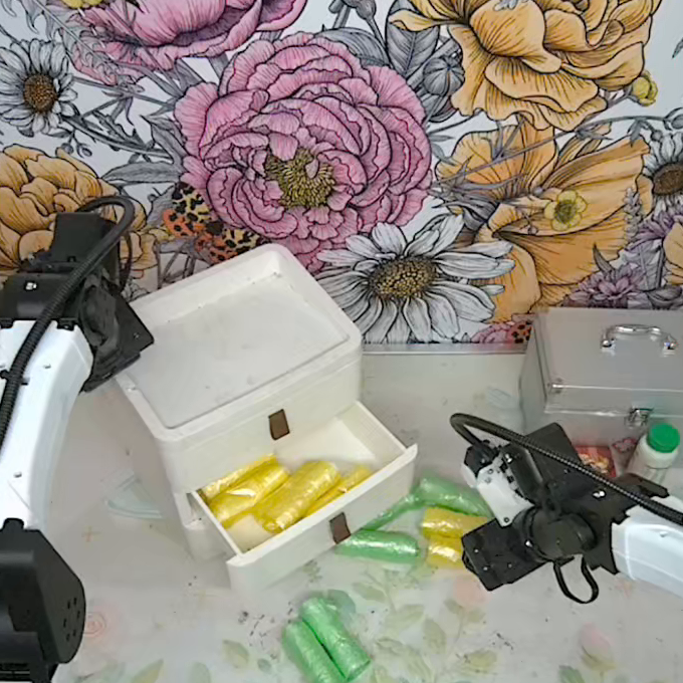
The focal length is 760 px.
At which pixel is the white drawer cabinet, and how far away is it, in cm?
(264, 355), 89.4 cm
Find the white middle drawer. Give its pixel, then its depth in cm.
(252, 517), 91.9 cm
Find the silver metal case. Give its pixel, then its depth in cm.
(585, 387), 100.2 cm
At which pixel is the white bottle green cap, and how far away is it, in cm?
(658, 449), 100.0 cm
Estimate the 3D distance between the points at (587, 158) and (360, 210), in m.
0.31
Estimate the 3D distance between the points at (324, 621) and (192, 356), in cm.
35.3
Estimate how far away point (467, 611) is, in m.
0.95
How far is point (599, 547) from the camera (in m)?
0.65
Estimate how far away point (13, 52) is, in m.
0.91
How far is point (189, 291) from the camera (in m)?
0.93
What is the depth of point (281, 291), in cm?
96.7
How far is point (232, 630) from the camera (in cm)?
93.4
